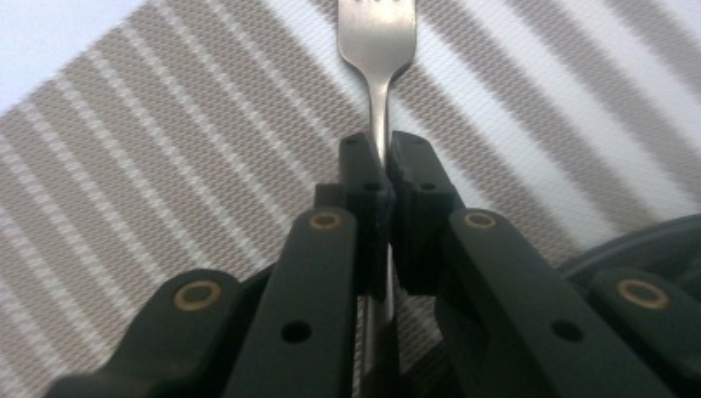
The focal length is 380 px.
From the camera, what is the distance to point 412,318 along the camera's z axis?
98 millimetres

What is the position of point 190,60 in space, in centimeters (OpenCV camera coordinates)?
(-4.8, -4.1, 11.3)

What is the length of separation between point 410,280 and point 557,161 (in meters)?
0.06

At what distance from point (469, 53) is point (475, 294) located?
7.6 cm

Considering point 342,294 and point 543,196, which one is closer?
point 342,294

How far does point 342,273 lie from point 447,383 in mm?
48

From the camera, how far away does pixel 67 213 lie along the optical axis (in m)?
0.11

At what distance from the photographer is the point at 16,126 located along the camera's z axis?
0.11 m

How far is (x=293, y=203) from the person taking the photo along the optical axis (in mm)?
109

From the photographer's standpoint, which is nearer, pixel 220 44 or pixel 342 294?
pixel 342 294

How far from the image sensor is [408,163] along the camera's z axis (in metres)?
0.09

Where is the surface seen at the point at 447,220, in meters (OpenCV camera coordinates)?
(0.021, 0.005, 0.081)

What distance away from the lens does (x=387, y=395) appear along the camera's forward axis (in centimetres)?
9.0

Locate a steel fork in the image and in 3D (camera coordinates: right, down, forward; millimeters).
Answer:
[379, 25], at (8, -47, 103)

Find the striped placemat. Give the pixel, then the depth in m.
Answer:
(161,166), 0.110 m

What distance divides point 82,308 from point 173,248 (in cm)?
3.0

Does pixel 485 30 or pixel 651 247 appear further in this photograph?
pixel 485 30

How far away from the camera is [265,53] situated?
0.371ft

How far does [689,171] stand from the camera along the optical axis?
0.351 ft
